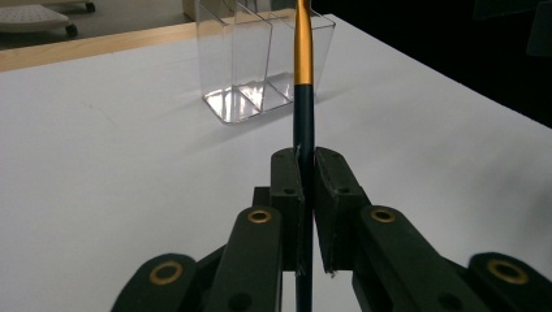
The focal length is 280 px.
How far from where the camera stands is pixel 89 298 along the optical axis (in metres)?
0.164

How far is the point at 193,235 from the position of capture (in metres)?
0.200

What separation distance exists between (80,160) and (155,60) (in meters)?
0.172

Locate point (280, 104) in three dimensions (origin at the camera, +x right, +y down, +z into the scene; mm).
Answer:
(5, -57, 313)

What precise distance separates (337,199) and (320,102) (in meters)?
0.280

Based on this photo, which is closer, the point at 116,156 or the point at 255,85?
the point at 116,156

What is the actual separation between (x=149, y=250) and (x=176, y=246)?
18 mm

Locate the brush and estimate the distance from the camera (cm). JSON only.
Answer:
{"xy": [302, 59], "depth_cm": 9.6}

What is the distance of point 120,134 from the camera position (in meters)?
0.258

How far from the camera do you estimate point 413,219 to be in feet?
0.768

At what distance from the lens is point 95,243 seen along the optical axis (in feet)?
0.613

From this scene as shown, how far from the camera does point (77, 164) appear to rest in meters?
0.229

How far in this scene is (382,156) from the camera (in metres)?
0.282

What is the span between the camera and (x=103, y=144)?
0.809 feet

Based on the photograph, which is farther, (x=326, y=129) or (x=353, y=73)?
(x=353, y=73)

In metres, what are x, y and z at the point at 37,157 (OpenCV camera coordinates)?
(-0.195, 0.001, 0.228)

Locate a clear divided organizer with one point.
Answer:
[254,52]

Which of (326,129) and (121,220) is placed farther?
(326,129)

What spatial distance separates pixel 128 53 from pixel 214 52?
176 mm
